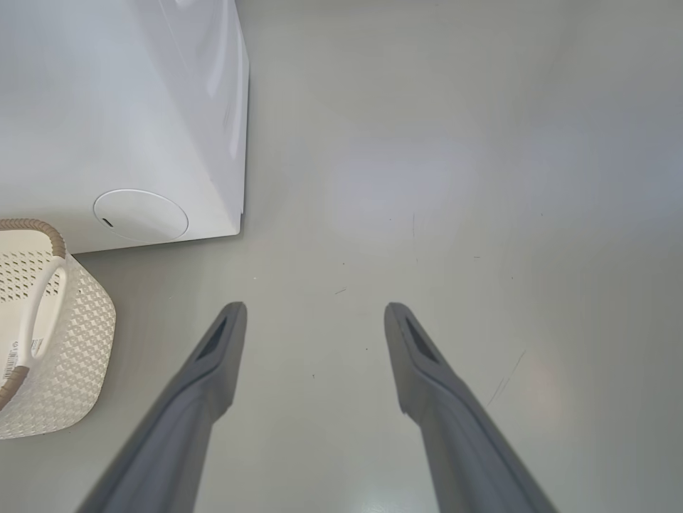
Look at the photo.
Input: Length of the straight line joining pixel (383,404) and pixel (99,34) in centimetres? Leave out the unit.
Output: 38.4
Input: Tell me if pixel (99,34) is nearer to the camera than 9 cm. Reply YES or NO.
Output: NO
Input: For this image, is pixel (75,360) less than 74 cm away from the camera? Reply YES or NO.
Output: YES
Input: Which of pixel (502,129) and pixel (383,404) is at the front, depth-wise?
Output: pixel (383,404)
